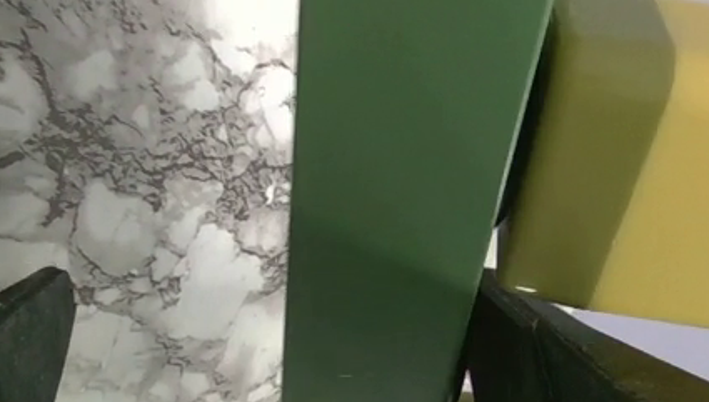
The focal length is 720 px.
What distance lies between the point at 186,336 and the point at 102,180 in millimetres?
87

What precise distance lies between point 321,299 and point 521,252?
0.100 feet

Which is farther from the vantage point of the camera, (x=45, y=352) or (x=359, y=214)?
(x=45, y=352)

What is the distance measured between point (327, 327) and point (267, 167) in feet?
0.517

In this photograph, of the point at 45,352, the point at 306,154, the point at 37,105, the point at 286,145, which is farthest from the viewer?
the point at 286,145

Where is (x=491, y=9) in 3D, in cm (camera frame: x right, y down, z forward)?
(1.5, -2.2, 8.3)

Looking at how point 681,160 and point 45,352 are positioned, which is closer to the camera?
point 681,160

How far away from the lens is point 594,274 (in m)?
0.108

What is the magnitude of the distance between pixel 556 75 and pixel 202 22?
0.438ft

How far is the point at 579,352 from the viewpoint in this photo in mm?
100

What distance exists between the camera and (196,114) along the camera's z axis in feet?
0.703

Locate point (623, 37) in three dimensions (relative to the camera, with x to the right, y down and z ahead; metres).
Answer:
(0.033, -0.020, 0.092)

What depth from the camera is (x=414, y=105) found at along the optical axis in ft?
0.297

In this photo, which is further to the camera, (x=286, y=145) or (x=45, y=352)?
(x=286, y=145)

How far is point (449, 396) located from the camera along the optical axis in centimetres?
12.3

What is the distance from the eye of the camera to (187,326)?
0.252 m

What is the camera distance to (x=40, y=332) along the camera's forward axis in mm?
125

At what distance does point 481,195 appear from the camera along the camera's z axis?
9.8 centimetres

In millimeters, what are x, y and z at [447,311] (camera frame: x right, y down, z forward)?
(14, 17, 111)

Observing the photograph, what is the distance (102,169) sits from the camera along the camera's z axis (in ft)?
0.606

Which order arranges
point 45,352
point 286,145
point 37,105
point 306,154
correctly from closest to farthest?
point 306,154 → point 45,352 → point 37,105 → point 286,145

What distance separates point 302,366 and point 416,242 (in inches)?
1.26
